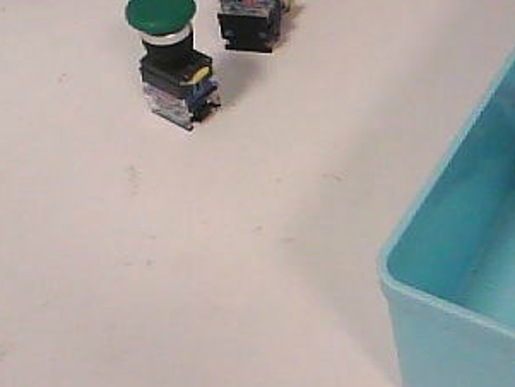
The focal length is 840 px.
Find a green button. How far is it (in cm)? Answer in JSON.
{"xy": [163, 9], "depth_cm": 47.2}
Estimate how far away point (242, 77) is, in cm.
55.1
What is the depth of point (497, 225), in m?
0.465
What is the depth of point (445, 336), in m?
0.327
